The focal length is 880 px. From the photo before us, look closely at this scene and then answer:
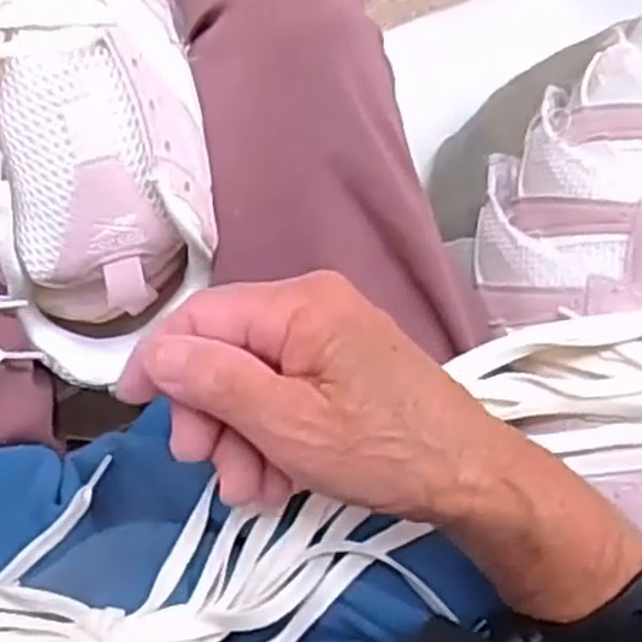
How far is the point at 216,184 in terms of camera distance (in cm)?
36.4

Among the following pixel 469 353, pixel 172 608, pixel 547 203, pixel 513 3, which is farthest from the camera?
pixel 513 3

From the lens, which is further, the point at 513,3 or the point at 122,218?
the point at 513,3

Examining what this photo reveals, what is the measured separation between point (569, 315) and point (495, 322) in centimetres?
3.9

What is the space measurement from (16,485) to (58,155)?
13.0cm

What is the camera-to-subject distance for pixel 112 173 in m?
0.331

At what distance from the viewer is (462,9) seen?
770mm

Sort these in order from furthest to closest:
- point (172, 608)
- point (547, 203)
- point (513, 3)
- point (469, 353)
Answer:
point (513, 3) → point (547, 203) → point (469, 353) → point (172, 608)

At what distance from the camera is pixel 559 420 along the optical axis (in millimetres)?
375

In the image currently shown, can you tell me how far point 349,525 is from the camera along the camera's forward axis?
33.4cm

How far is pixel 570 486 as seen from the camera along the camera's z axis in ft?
0.871

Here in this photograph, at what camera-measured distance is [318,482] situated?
25.8cm

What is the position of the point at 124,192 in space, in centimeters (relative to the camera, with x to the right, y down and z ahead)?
(-7.6, -4.9, 33.4)

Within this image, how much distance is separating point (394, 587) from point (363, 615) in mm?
17

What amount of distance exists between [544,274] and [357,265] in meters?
0.085

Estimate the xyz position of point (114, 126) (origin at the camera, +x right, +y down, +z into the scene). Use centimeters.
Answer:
(-7.8, -7.2, 32.8)

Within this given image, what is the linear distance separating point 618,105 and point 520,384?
13.3cm

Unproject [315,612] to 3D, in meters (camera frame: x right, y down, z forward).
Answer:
(-0.003, 0.109, 0.322)

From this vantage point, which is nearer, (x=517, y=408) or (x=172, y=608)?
(x=172, y=608)

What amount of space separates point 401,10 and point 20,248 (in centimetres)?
52.5

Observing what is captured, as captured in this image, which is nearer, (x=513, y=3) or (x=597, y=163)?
(x=597, y=163)

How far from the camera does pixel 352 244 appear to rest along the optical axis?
0.355 metres

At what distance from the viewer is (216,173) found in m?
0.364
